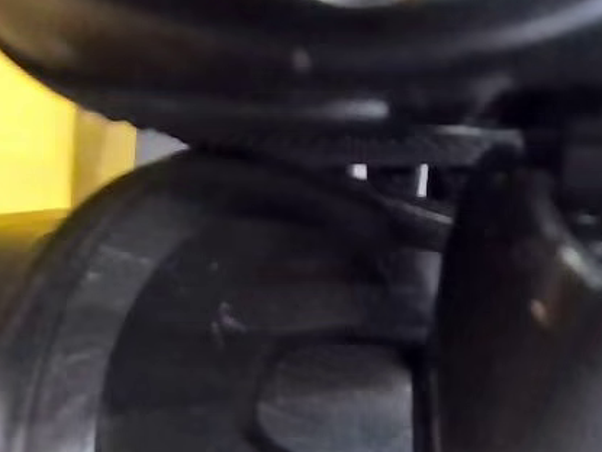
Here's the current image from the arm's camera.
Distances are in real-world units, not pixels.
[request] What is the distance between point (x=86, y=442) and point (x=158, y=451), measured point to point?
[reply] 1.3 centimeters.
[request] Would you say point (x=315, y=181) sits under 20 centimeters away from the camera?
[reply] Yes.
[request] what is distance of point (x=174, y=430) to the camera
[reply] 8.9 centimeters.
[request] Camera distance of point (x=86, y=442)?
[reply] 8.6 centimeters.
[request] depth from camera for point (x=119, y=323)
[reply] 8.8 centimeters.
